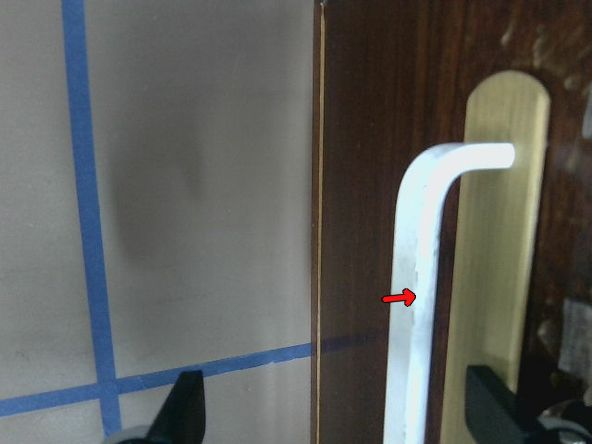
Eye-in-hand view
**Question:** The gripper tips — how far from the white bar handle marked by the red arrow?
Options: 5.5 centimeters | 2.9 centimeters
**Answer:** 5.5 centimeters

